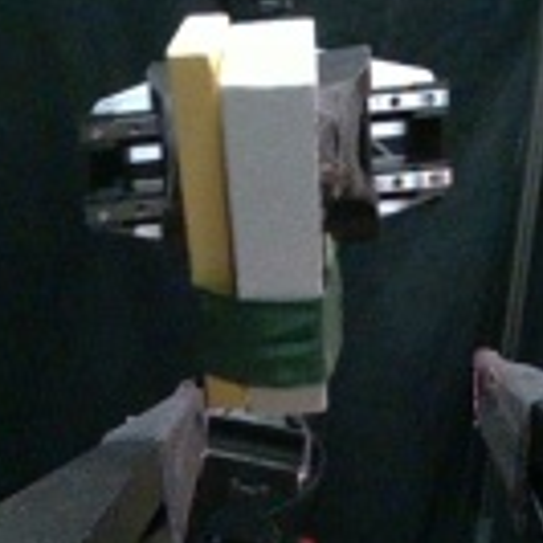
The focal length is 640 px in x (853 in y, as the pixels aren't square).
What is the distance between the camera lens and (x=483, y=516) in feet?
2.581

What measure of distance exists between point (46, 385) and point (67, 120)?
0.220 metres

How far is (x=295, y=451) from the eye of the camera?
0.578m

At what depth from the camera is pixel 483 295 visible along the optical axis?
2.512ft

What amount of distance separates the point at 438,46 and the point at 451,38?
0.017 meters

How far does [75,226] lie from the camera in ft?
2.356

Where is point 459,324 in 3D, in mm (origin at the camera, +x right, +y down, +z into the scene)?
(230, 49, 765)

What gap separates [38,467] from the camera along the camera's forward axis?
73.5 cm

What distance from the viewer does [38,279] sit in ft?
2.359

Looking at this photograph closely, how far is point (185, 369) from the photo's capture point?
743 mm

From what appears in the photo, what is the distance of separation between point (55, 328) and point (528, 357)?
57.5 cm

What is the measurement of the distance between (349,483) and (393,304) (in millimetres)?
174

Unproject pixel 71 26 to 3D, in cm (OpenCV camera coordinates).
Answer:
(-20.8, -19.3, 69.6)

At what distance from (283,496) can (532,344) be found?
1.344 ft

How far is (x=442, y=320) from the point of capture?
0.763 m

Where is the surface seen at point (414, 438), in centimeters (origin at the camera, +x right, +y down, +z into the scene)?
(17.7, 15.5, 77.4)

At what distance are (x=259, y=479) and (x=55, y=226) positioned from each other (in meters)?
0.321

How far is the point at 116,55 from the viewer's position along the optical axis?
70.4 cm
